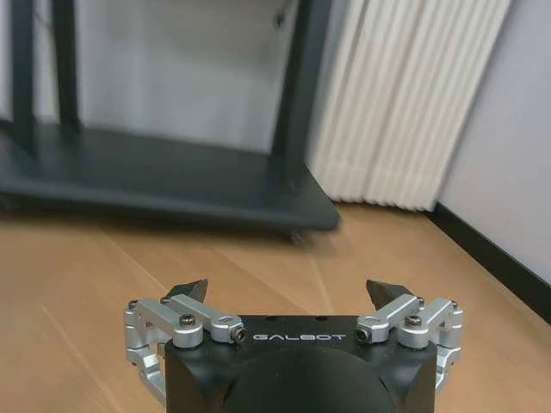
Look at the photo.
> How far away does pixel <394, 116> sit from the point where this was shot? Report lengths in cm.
About 86.5cm
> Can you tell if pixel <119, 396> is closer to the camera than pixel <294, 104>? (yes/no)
Yes
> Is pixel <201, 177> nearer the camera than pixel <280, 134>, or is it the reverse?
Pixel <201, 177>
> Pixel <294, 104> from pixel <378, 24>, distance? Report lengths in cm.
About 30.7cm
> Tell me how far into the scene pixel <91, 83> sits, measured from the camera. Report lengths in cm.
About 88.6cm
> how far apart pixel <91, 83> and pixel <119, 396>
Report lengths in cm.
About 82.2cm
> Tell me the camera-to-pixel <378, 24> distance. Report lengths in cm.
About 77.2cm
